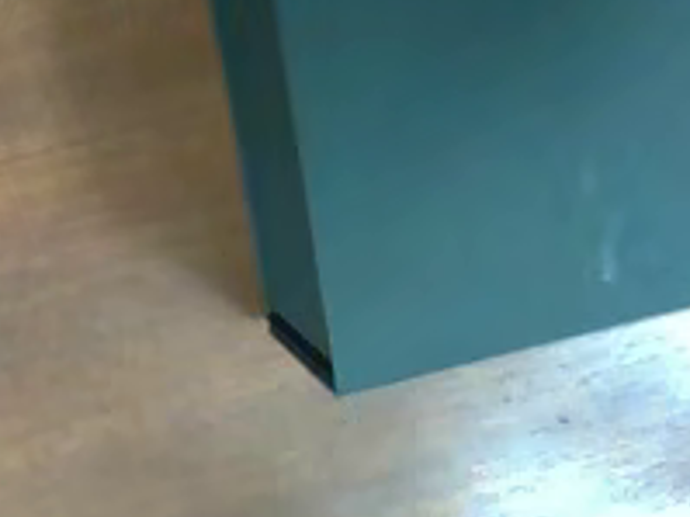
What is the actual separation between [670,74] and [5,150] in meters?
0.211

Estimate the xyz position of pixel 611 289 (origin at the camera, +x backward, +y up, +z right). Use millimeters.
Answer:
(-359, -9, 77)

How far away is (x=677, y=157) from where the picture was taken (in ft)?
1.170

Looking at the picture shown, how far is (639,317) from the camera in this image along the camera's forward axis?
14.34 inches

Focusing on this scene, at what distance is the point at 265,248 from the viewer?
1.299ft

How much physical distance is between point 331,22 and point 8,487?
0.208 metres

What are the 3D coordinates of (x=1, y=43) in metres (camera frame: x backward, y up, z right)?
(-0.366, 0.073, -0.116)

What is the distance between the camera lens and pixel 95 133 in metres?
0.383

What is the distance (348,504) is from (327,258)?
148 mm

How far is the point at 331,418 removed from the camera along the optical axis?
0.434 m

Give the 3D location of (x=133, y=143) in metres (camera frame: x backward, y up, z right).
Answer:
(-0.388, 0.040, -0.074)

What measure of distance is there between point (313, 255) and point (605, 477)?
0.660 feet

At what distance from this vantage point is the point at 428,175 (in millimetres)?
334

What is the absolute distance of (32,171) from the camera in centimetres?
37.9

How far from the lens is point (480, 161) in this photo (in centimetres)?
33.8

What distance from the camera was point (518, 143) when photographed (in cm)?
34.0

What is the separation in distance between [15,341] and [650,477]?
0.258 meters
